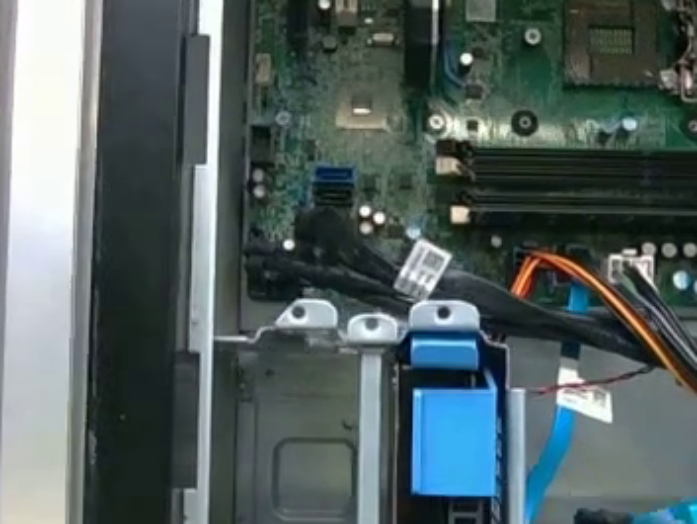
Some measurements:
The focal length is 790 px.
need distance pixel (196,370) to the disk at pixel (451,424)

6.3cm

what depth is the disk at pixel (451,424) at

19.1cm

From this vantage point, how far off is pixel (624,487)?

33.9cm

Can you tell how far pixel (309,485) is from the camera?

34.2cm

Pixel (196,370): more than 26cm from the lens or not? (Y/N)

N

